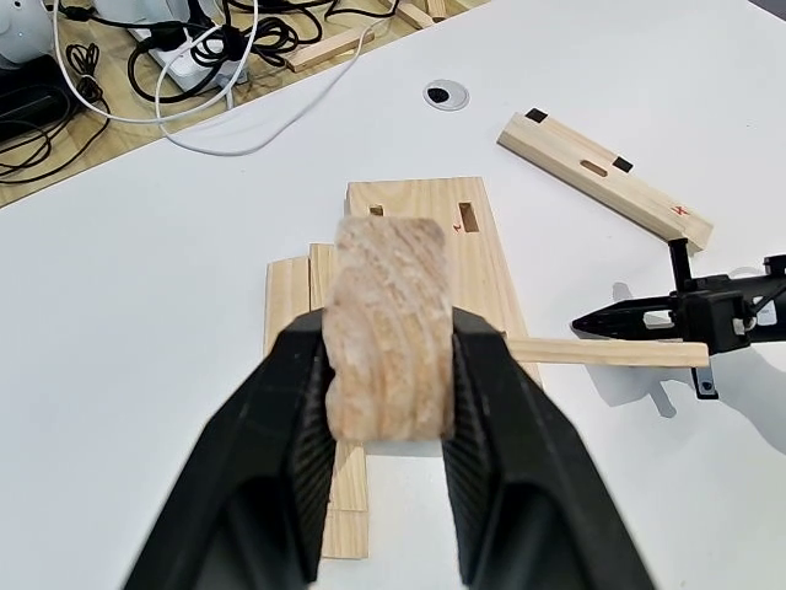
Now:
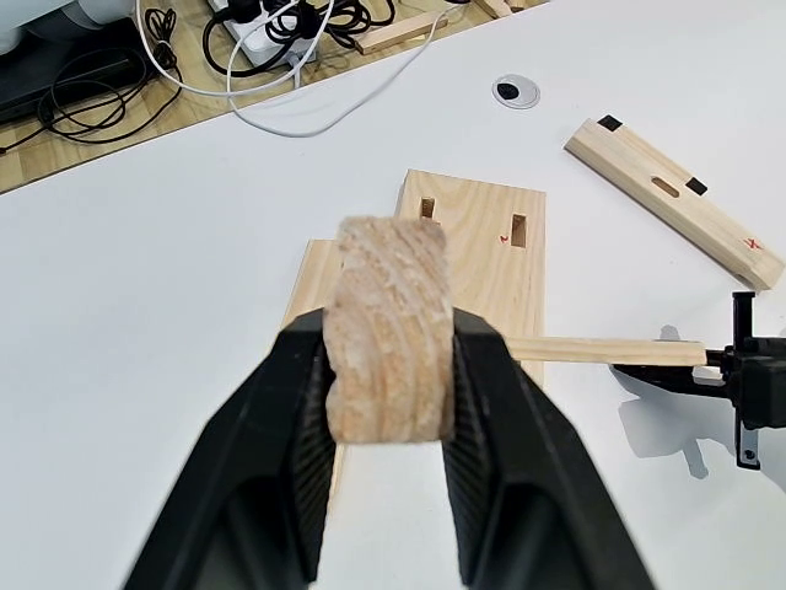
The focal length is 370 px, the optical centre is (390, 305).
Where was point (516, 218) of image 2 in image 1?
[462, 206]
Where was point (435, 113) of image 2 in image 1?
[371, 121]
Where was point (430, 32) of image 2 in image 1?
[358, 46]
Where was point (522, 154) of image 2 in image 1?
[459, 151]
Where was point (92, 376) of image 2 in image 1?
[35, 425]
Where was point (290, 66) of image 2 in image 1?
[221, 88]
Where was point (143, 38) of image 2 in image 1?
[64, 74]
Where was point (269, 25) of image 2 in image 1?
[194, 49]
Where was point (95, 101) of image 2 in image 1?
[18, 140]
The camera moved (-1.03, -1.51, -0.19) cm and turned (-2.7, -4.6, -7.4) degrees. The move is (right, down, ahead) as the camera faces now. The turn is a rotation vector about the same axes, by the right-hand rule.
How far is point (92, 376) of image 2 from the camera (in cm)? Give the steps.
In image 1: (35, 425)
Lens distortion: small
With the camera's turn undone = (35, 425) rotated by (2.7, 4.6, 7.4) degrees = (81, 358)
Shift in y = 358 - 376 = -18 px
Pixels from centre = 358 - 305 = 53 px
Depth = (focal length * move down - pixels from centre * move ahead) / shift = (370 * (-1.51) - 53 * (-0.19)) / (-18) = (-558.7 - (-10.07)) / (-18) = -548.63 / (-18) = 30.5 cm
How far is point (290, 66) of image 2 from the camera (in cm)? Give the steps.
In image 1: (221, 88)
Lens distortion: small
With the camera's turn undone = (221, 88) rotated by (2.7, 4.6, 7.4) degrees = (281, 53)
Shift in y = 53 - 66 = -13 px
Pixels from centre = 53 - 305 = -252 px
Depth = (focal length * move down - pixels from centre * move ahead) / shift = (370 * (-1.51) - (-252) * (-0.19)) / (-13) = (-558.7 - 47.88) / (-13) = -606.58 / (-13) = 46.7 cm
